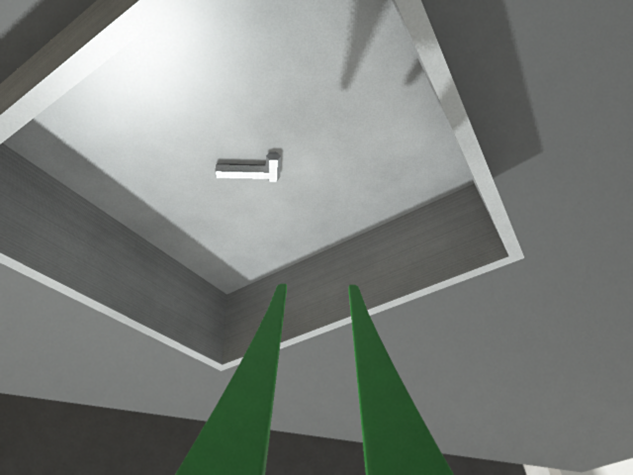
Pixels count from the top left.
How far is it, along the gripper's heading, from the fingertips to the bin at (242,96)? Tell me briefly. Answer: 69 millimetres from the fingertips.
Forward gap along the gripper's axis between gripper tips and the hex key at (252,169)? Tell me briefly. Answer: 78 millimetres from the fingertips.
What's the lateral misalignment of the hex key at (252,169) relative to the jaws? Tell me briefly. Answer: 35 millimetres to the left.
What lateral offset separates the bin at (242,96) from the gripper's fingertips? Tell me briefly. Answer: Roughly 35 millimetres to the left.
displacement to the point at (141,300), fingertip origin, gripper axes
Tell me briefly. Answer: 100 millimetres to the left, 51 millimetres down and 61 millimetres forward.
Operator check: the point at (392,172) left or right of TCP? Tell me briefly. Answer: Right for the point at (392,172).
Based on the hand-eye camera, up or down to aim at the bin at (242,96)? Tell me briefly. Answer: Shift up, then it points at the bin at (242,96).
